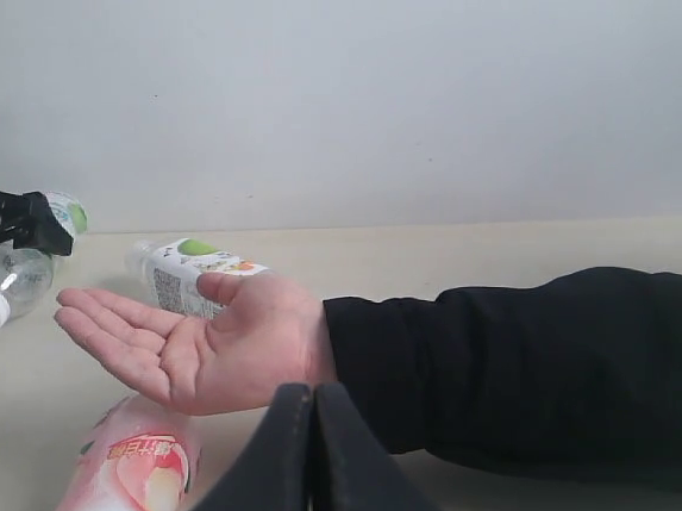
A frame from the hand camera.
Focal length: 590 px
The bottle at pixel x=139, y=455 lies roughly twenty-two centimetres from the fingertips.
